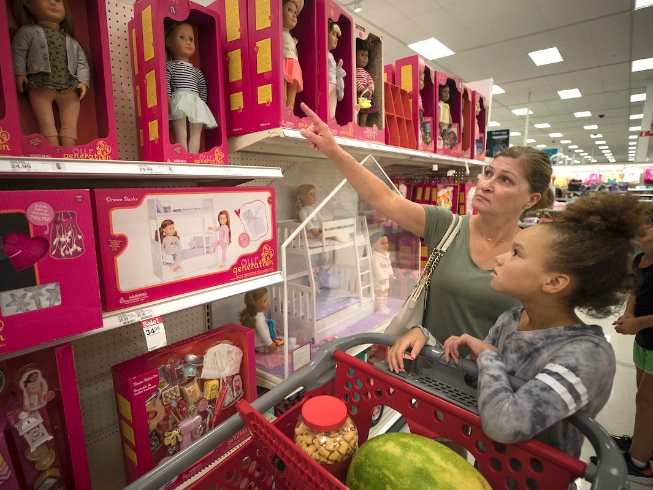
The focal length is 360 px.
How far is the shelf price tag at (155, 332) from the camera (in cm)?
102.0
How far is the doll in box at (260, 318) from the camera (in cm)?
167.8
